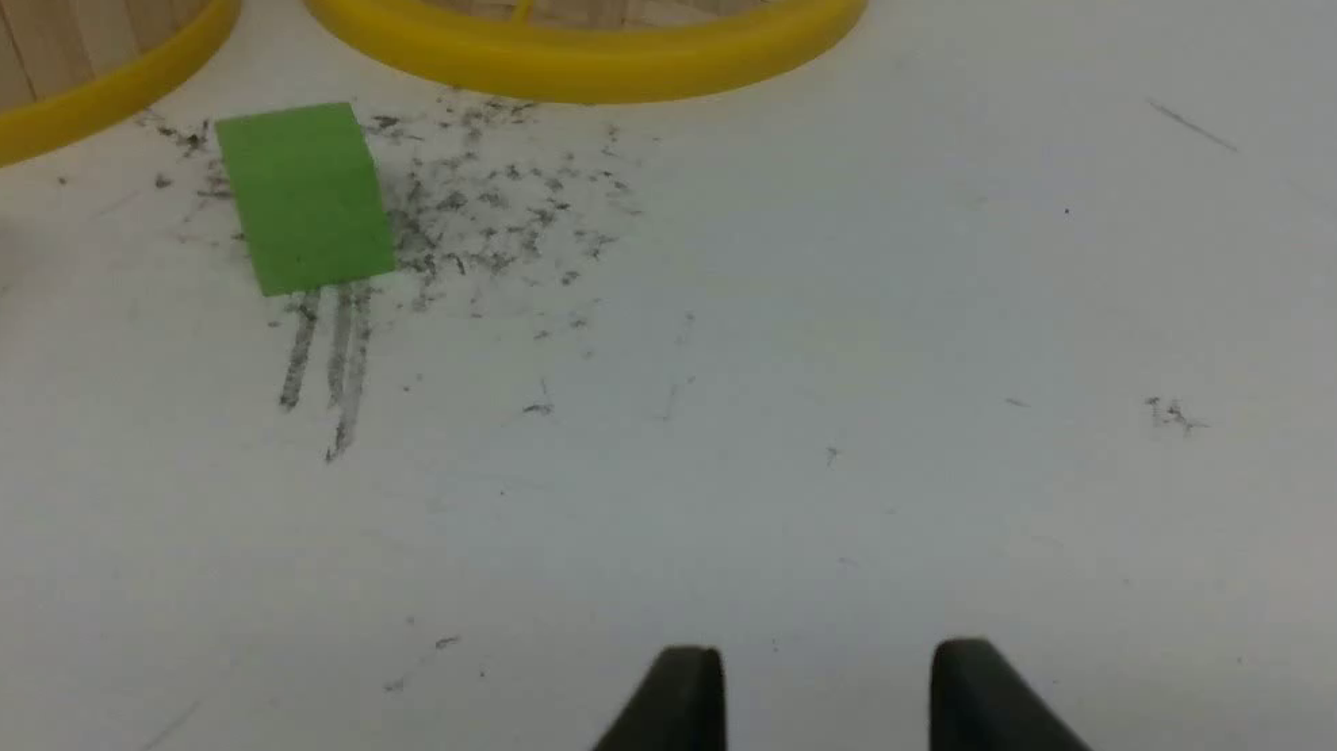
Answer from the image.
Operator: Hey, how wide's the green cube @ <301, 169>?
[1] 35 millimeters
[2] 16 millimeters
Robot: [1]
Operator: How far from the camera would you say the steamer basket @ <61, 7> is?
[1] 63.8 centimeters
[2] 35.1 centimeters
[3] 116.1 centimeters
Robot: [2]
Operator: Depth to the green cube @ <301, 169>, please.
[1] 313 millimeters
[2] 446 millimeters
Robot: [1]
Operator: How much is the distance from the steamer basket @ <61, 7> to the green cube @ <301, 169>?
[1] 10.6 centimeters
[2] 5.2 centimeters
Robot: [1]
